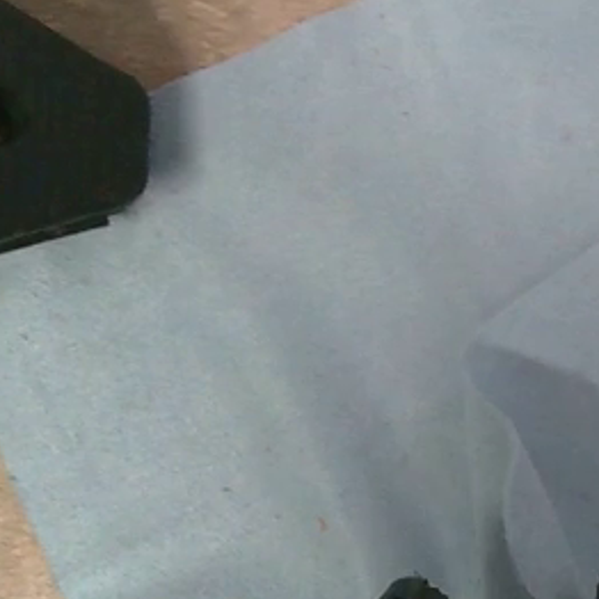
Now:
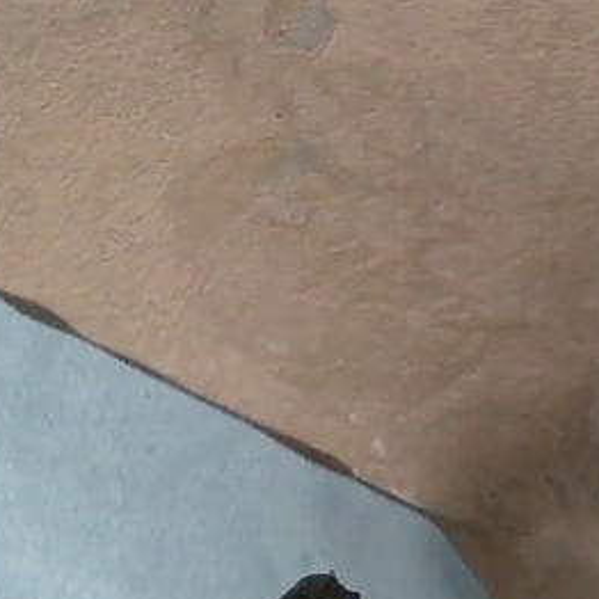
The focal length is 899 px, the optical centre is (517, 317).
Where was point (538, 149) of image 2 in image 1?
out of view
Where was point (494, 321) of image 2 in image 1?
out of view
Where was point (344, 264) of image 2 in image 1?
out of view
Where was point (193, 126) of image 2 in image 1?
out of view
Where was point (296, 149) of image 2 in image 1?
out of view
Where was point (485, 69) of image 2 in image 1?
out of view
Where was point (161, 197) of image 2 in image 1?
out of view
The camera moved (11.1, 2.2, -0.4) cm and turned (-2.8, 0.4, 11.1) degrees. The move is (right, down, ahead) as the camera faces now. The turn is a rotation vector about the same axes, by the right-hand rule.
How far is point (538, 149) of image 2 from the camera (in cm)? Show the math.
Match in image 1: out of view, so can't triangulate
Depth by eye ≈ 11.3 cm
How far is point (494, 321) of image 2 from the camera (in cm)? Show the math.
Match in image 1: out of view, so can't triangulate
Depth by eye ≈ 11.5 cm
